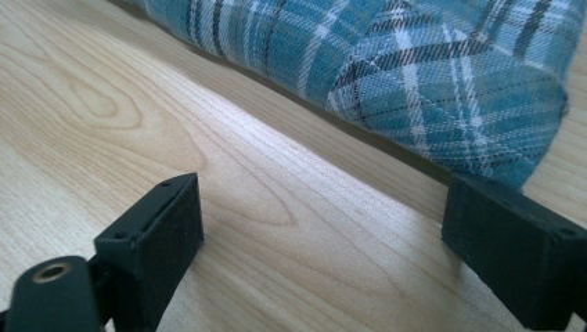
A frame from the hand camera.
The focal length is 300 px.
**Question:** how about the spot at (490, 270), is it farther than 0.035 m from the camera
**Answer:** Yes.

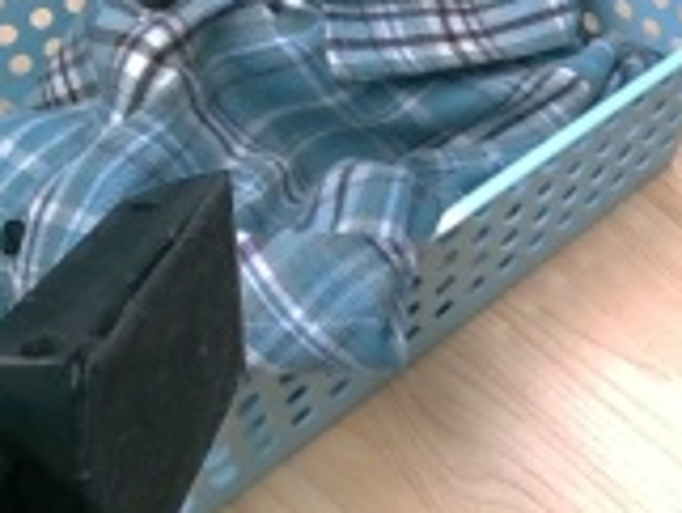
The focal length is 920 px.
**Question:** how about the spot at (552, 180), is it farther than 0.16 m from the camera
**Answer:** Yes.

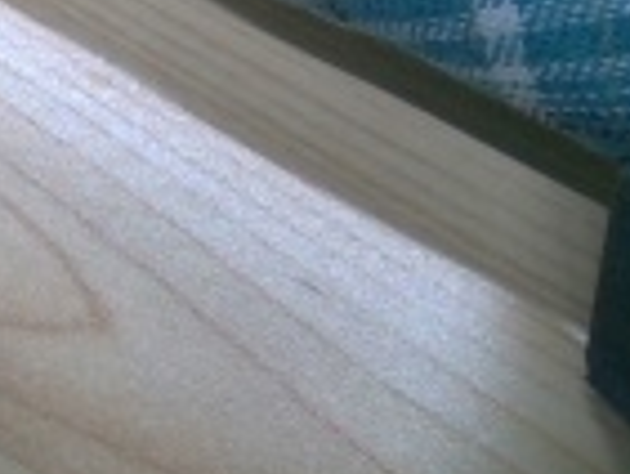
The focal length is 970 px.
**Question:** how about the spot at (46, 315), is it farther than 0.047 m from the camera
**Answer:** Yes.

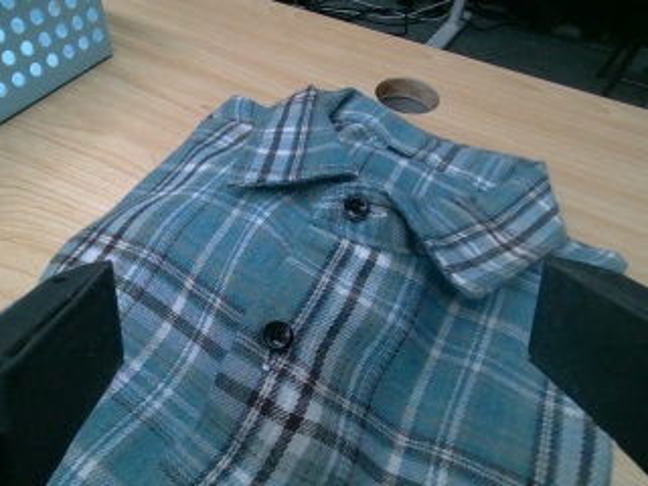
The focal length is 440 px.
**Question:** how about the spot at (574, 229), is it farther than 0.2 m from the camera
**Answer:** Yes.

